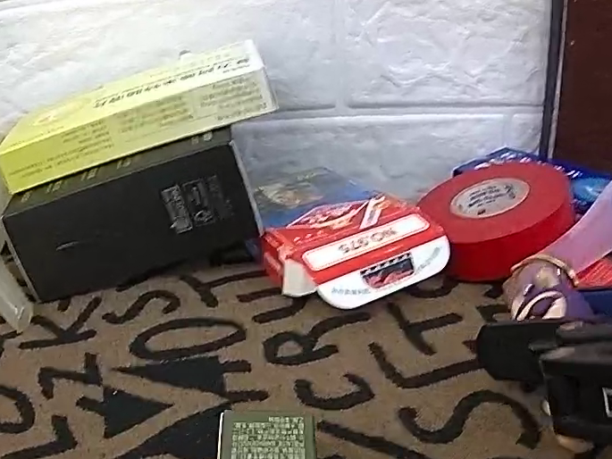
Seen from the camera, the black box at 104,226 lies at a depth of 24 centimetres.
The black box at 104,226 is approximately 4 centimetres in width.
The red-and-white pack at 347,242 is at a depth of 22 centimetres.
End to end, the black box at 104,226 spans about 9 centimetres.
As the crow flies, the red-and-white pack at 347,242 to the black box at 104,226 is 9 centimetres.
